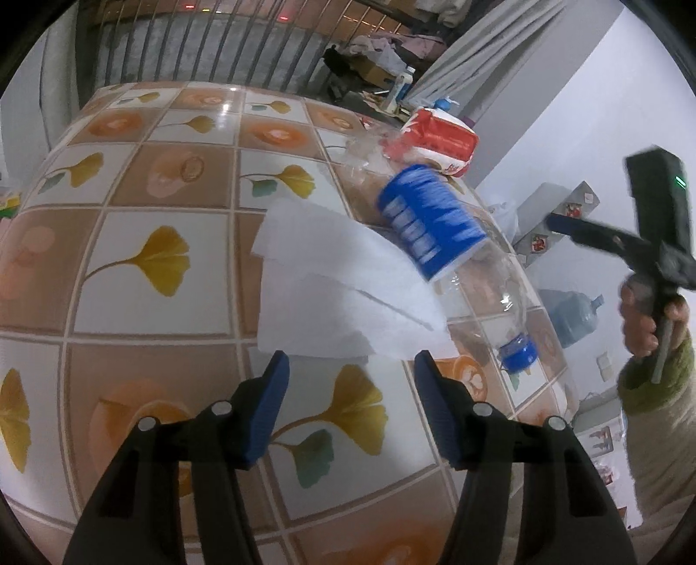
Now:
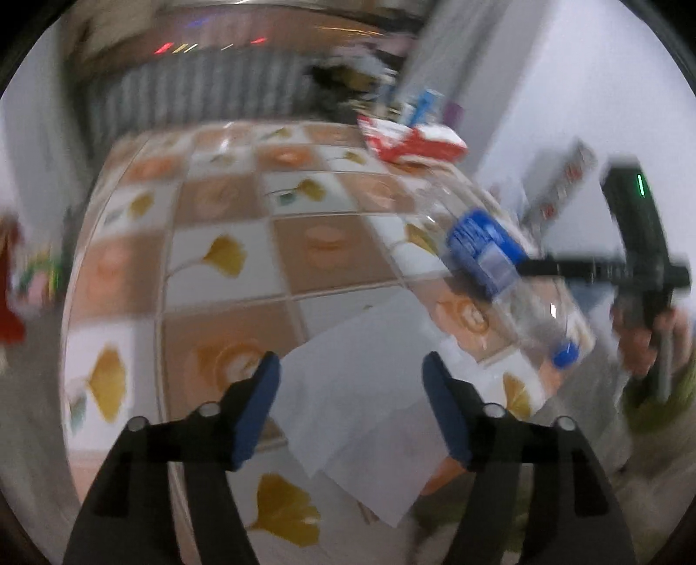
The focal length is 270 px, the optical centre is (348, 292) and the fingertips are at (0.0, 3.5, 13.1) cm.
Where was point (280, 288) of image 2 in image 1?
[227, 323]
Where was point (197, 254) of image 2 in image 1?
[129, 251]
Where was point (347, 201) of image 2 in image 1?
[336, 202]
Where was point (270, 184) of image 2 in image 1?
[246, 165]
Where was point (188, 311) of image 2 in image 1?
[101, 338]
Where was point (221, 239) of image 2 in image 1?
[164, 232]
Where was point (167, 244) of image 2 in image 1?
[97, 227]
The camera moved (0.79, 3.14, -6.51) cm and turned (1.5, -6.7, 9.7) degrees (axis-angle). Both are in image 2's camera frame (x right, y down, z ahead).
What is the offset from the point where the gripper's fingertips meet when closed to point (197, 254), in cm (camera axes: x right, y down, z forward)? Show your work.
In image 1: (129, 251)
Lens distortion: too large to triangulate
Depth ≈ 19.8 cm
Right of the camera ≈ -12.5 cm
Down from the camera ≈ -3.1 cm
Offset = (right, down, depth) - fingertips = (-12.5, -3.1, 19.8) - (0.0, 3.5, 13.1) = (-12.5, -6.6, 6.7) cm
Would the fingertips close on that exact spot? no
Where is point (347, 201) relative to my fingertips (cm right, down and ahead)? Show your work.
In image 1: (336, 202)
Lens distortion: too large to triangulate
Depth ≈ 29.7 cm
Right of the camera ≈ -0.1 cm
Down from the camera ≈ -10.4 cm
Offset = (right, down, depth) - fingertips = (-0.1, -10.4, 29.7) - (0.0, 3.5, 13.1) = (-0.1, -13.9, 16.6) cm
Would the fingertips close on that exact spot? no
